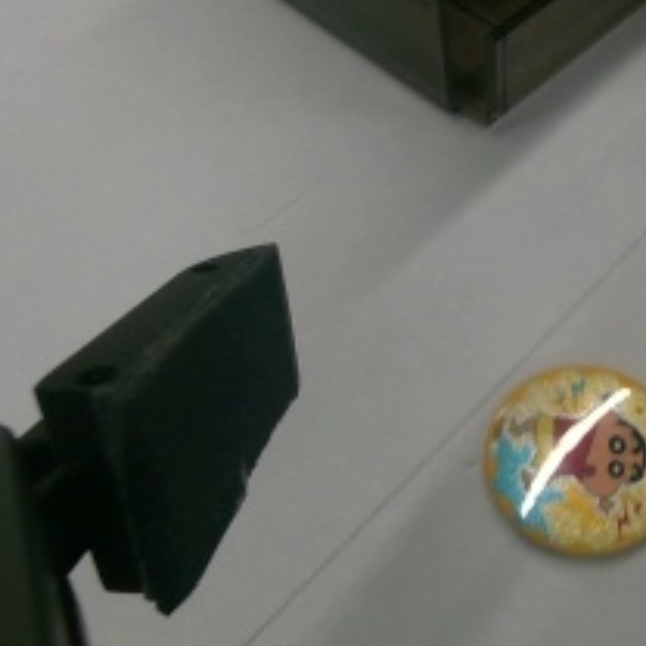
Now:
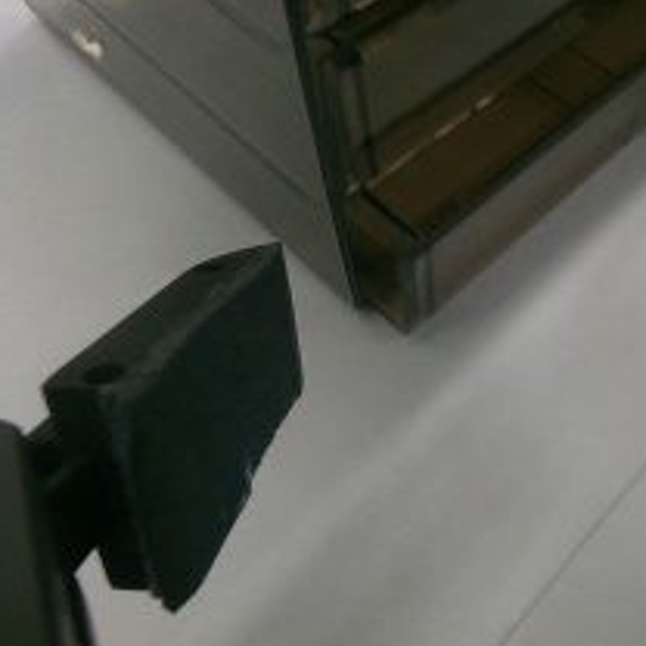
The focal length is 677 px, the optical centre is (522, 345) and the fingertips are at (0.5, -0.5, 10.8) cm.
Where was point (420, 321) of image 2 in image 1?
[496, 118]
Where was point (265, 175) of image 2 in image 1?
out of view
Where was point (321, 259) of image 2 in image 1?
[427, 67]
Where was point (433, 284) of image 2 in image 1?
[506, 82]
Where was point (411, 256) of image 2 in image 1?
[492, 39]
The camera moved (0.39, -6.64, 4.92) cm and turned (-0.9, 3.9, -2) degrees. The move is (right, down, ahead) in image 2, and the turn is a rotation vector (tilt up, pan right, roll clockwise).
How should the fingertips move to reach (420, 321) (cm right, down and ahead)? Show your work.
Match in image 1: (496, 118)
Lens distortion: small
With the camera's turn undone = (496, 118) rotated by (0.9, -3.9, 2) degrees = (458, 103)
Parallax in y = 103 - 321 = -218 px
Pixels from centre = 103 - 345 = -242 px
Depth = (focal length * move down - pixels from centre * move ahead) / parallax = (677 * (-6.64) - (-242) * 4.92) / (-218) = (-4495.28 - (-1190.64)) / (-218) = -3304.64 / (-218) = 15.2 cm
Right of the camera = (x - centre x) * depth / focal length = (420 - 522) * 15.2 / 677 = -2.3 cm
Down from the camera = (y - centre y) * depth / focal length = (321 - 345) * 15.2 / 677 = -0.5 cm
Offset = (right, down, depth) - fingertips = (-2.3, -0.5, 15.2) - (0.5, -0.5, 10.8) = (-2.8, 0.0, 4.4) cm
Between the fingers? no
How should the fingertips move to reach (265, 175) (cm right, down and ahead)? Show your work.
Match in image 1: out of view, so can't triangulate
Estimated depth ~ 13.2 cm
Right of the camera = (x - centre x) * depth / focal length = (265 - 522) * 13.2 / 677 = -5.0 cm
Down from the camera = (y - centre y) * depth / focal length = (175 - 345) * 13.2 / 677 = -3.3 cm
Offset = (right, down, depth) - fingertips = (-5.0, -3.3, 13.2) - (0.5, -0.5, 10.8) = (-5.5, -2.8, 2.4) cm
Between the fingers? no
